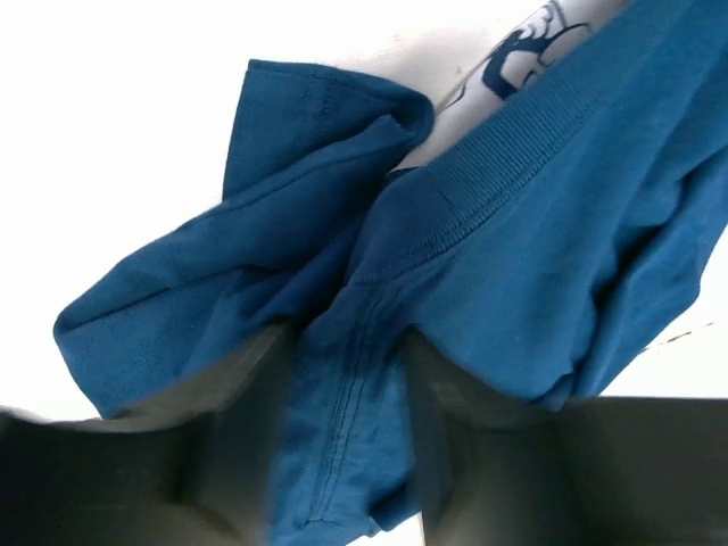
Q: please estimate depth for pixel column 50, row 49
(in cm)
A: roughly 11.4cm
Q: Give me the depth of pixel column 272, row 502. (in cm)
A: roughly 16.7cm
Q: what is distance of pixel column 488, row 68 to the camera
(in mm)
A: roughly 149mm
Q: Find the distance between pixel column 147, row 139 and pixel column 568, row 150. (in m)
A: roughly 0.122m
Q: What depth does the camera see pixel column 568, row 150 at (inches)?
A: roughly 4.9in
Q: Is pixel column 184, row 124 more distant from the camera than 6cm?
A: yep
